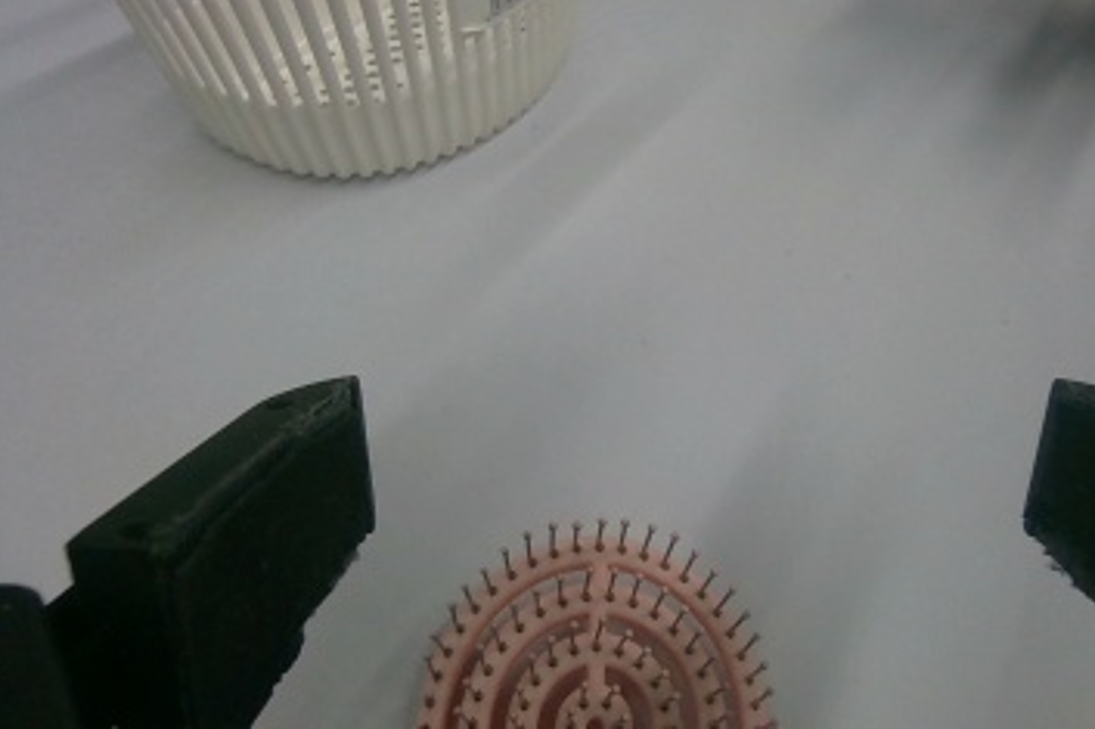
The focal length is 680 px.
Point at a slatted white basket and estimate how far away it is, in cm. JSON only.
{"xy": [345, 79], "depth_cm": 19.8}
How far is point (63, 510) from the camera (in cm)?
16.2
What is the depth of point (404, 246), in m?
0.215
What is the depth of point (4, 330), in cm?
18.9
